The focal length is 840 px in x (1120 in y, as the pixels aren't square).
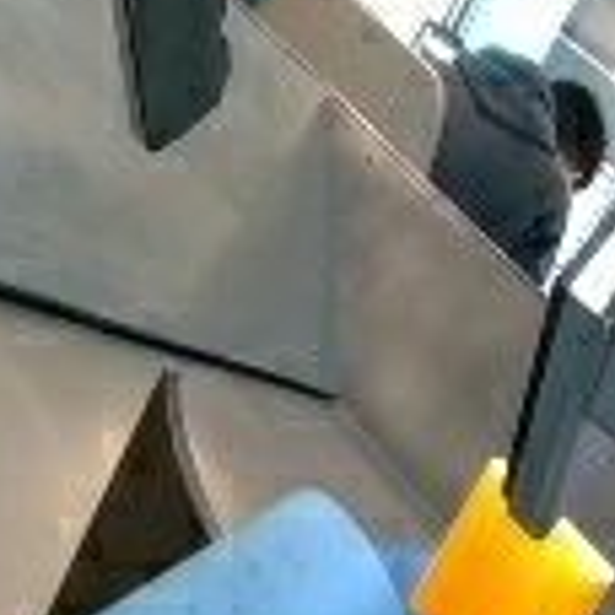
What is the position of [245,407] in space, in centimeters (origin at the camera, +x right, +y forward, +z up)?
(-3.8, 51.6, -4.7)

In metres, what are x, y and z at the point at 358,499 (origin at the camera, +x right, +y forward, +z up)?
(0.033, 0.529, -0.092)

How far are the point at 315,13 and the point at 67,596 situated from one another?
152.3cm

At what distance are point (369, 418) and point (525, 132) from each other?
3.968 feet

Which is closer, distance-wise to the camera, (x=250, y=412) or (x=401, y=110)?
(x=250, y=412)

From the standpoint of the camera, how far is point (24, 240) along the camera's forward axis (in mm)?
409

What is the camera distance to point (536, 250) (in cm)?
180.1

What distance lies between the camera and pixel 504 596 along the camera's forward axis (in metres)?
0.292

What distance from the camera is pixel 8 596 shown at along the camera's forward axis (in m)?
0.245

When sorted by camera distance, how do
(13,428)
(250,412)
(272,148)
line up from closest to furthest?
1. (13,428)
2. (250,412)
3. (272,148)

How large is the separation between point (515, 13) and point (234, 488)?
4.027 metres

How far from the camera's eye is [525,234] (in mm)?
1770

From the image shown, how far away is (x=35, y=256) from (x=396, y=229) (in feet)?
1.137

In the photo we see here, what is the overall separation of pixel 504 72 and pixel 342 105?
115.5 cm

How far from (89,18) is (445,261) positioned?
31.2 cm

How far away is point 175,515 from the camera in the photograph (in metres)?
0.218

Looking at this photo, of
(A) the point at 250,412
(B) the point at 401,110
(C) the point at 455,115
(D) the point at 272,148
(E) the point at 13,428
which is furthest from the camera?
(C) the point at 455,115

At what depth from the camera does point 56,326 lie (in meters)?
0.416

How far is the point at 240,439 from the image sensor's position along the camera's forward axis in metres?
0.472

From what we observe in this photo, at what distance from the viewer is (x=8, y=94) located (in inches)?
16.43

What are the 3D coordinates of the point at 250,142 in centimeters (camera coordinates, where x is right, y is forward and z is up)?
(-4.0, 61.6, 8.7)

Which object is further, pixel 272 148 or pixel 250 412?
pixel 272 148

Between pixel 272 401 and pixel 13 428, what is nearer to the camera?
pixel 13 428
